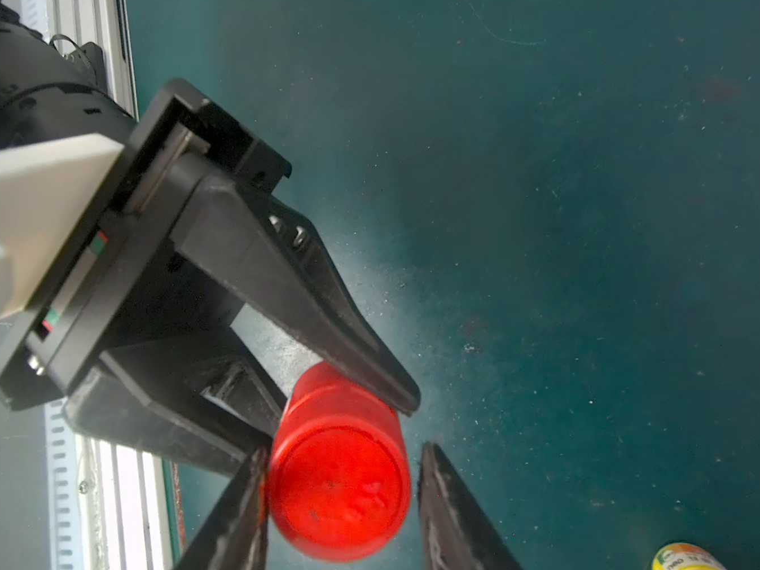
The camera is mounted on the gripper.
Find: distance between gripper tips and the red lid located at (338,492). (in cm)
1.4 centimeters
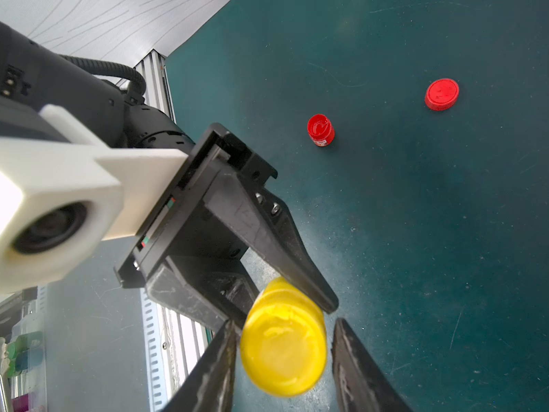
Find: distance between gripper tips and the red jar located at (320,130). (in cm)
26.6 centimeters
